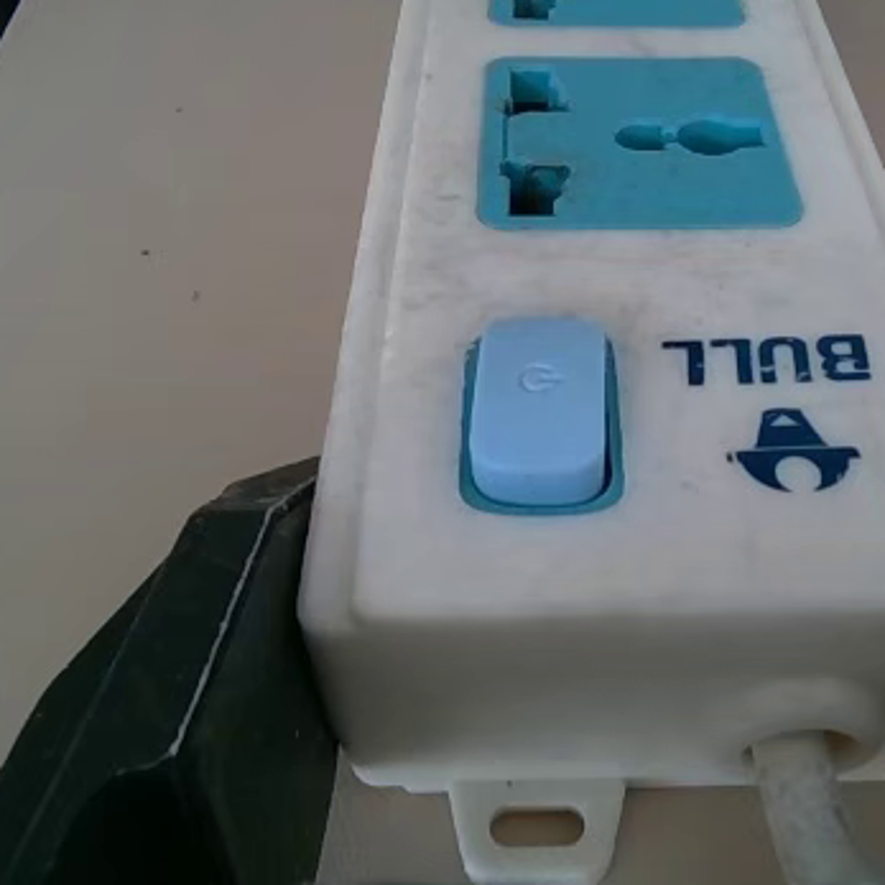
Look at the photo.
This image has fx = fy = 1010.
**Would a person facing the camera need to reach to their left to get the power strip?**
yes

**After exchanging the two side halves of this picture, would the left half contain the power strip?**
yes

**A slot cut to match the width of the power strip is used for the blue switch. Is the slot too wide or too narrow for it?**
too wide

